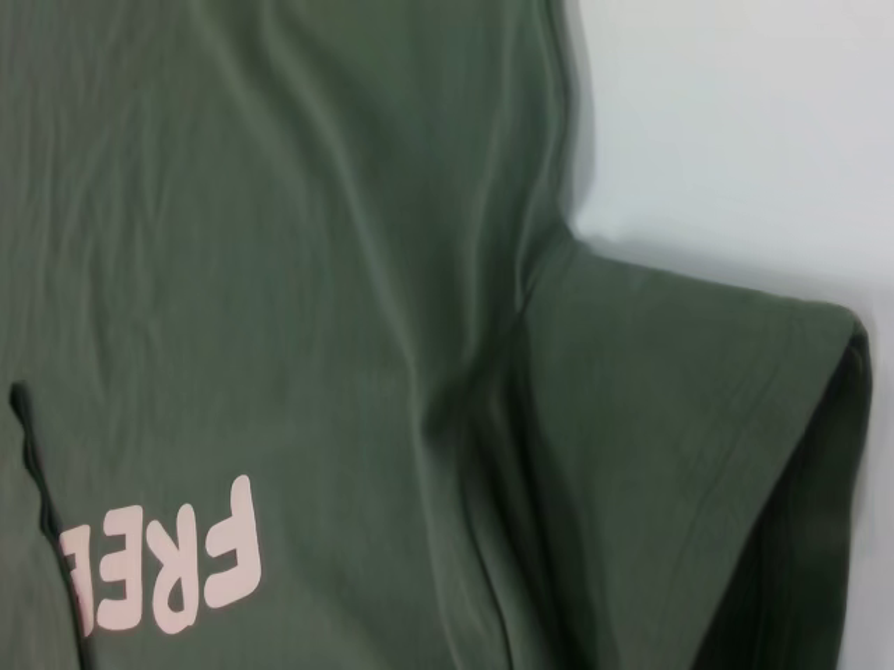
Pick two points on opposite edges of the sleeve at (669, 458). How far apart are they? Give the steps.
Actual size ≈ 8.8 cm
Edges: (535, 458), (858, 458)
Size in pixels = 858 - 535 = 323 px
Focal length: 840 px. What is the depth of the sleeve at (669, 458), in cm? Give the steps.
Depth = focal length * actual size / size in pixels = 840 * 8.8 / 323 = 22.9 cm
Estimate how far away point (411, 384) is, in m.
0.288
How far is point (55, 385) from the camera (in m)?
0.451
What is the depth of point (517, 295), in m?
0.270
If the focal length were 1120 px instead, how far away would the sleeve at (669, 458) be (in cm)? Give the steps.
Depth = focal length * actual size / size in pixels = 1120 * 8.8 / 323 = 30.5 cm
